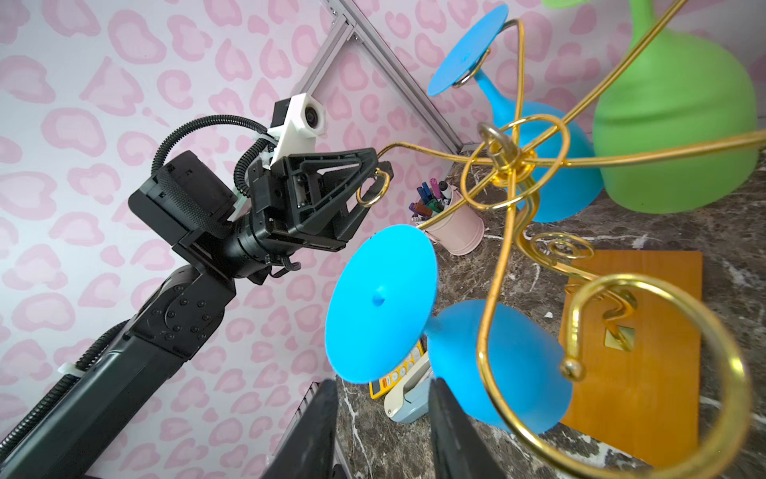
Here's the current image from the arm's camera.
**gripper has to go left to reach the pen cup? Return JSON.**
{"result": false}

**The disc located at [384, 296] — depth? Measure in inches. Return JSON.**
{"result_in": 5.4}

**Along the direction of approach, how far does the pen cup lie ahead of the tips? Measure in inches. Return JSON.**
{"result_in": 15.9}

